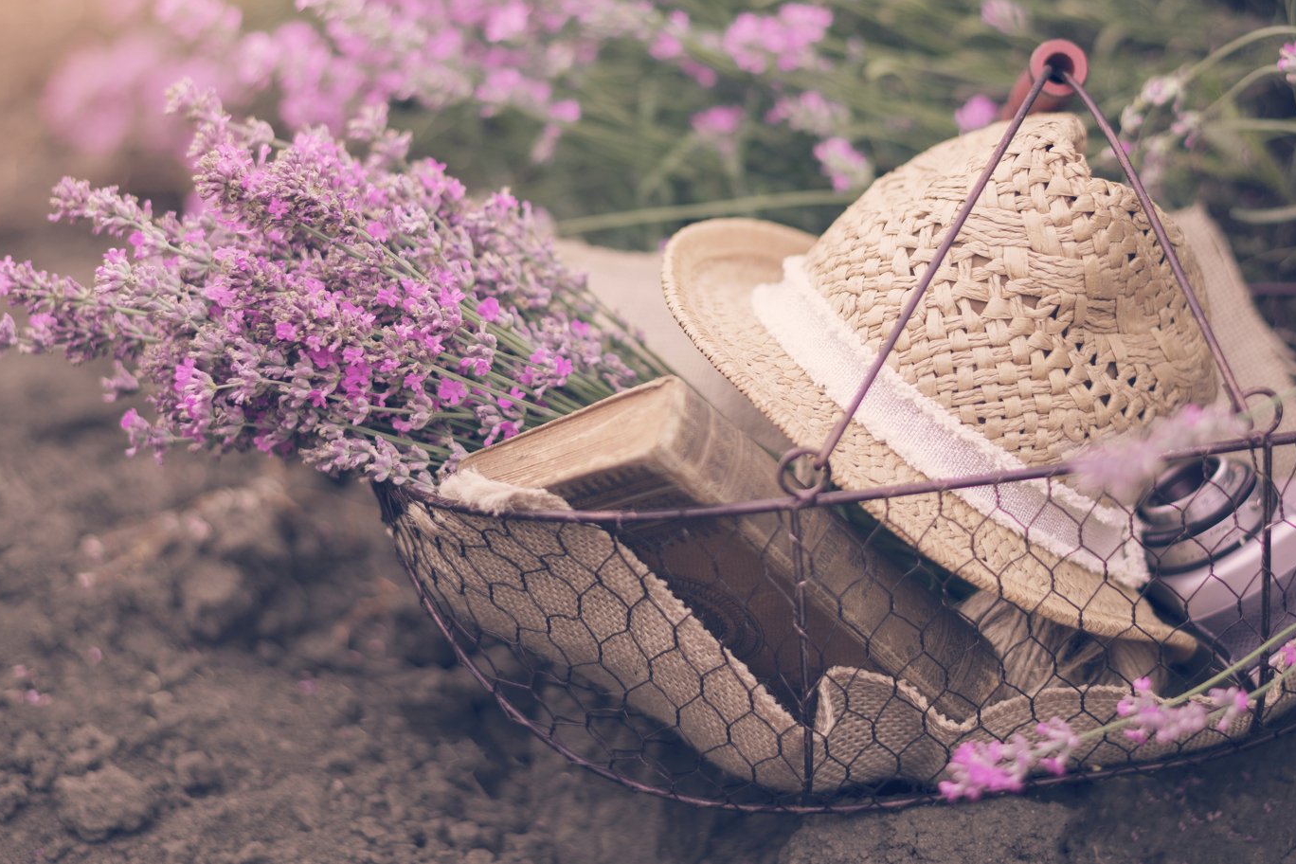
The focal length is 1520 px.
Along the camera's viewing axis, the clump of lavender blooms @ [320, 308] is 57.4 cm out.
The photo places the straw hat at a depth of 57.9 cm.
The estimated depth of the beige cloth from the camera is 58.5 cm.
